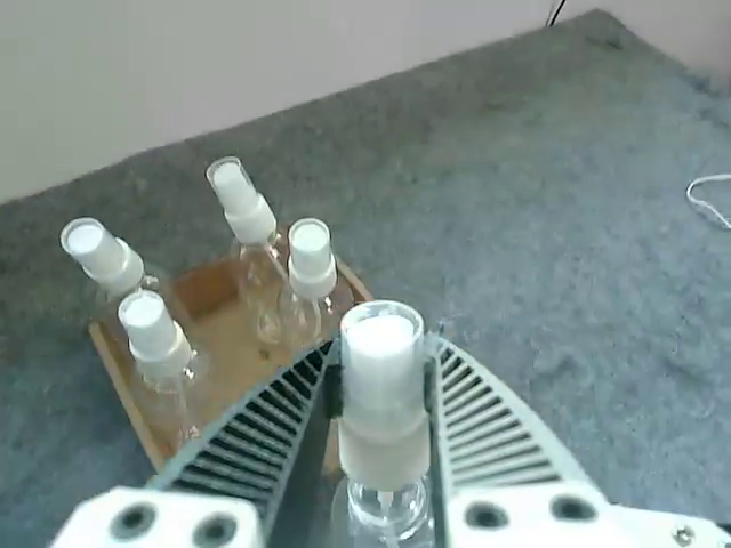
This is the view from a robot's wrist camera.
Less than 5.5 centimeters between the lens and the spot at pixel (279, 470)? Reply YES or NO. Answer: NO
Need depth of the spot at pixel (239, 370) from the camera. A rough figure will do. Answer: Approximately 34 centimeters
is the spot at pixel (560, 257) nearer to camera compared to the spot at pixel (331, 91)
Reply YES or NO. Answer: YES
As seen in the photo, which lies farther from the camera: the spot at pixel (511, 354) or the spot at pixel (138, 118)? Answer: The spot at pixel (138, 118)
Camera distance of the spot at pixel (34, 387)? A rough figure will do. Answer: Approximately 33 centimeters
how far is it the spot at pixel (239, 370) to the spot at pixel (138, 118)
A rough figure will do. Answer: Approximately 24 centimeters
